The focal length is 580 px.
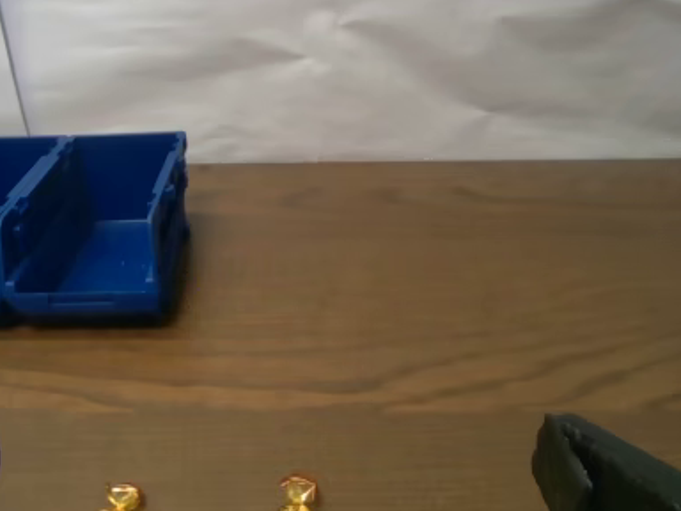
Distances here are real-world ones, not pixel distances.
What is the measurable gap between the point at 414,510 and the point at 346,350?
0.114 m

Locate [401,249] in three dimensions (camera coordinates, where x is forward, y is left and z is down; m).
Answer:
(0.480, -0.048, -0.005)

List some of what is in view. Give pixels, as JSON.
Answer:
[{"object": "blue tray", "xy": [89, 291]}]

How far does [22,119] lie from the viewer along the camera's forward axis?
55.7 cm

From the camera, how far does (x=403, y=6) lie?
1.772ft

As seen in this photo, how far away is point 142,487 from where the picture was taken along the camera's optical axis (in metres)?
0.281

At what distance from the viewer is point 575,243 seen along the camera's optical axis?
0.500 metres

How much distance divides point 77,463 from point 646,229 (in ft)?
1.566

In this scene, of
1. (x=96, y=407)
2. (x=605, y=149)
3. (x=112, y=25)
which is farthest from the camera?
(x=605, y=149)

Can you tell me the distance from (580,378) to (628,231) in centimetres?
20.9

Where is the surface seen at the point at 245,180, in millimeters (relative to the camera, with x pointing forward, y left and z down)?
(582, 97, -77)

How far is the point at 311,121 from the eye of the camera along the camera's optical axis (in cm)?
59.3

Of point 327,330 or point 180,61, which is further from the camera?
point 180,61

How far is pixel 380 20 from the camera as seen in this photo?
1.786 ft

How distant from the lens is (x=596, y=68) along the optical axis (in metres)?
0.596

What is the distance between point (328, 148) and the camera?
2.008ft

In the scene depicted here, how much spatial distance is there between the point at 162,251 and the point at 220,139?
0.249 m

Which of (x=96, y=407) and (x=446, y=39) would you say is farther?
(x=446, y=39)
